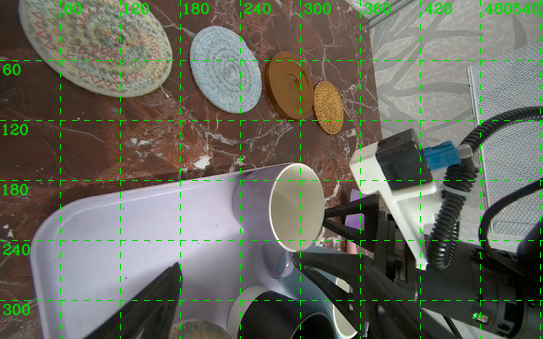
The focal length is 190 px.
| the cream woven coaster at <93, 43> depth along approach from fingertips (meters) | 0.142 |
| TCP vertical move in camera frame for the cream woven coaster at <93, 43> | up |
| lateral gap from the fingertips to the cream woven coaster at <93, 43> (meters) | left: 0.157 |
